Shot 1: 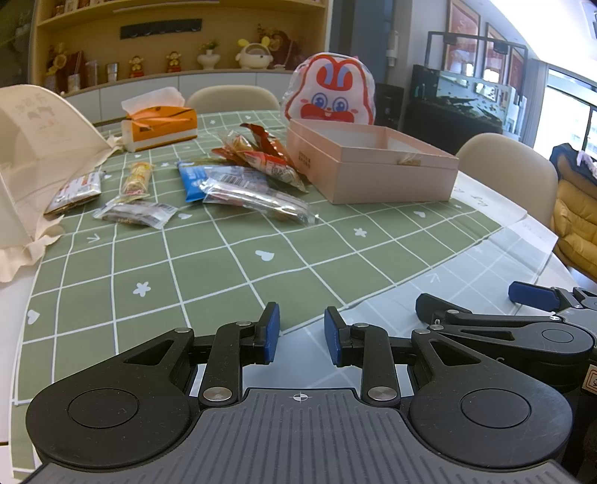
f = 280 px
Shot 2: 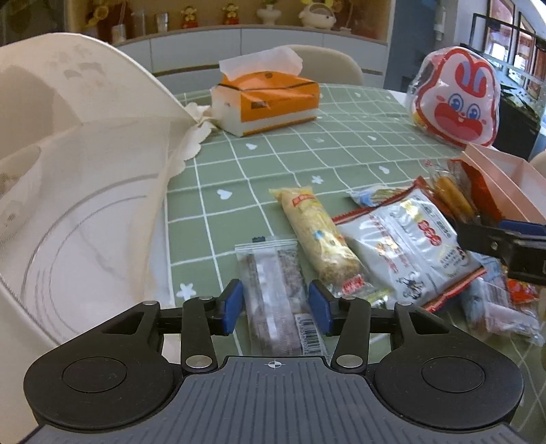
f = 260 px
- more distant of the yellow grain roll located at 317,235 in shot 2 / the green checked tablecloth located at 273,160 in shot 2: green checked tablecloth
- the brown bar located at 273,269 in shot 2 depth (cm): 15.5
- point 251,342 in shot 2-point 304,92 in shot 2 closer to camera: point 251,342 in shot 2
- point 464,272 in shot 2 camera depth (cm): 13.9
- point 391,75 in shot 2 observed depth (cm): 222.2
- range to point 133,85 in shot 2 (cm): 26.4
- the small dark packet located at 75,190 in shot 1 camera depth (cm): 27.1
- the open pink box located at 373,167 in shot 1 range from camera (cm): 30.6
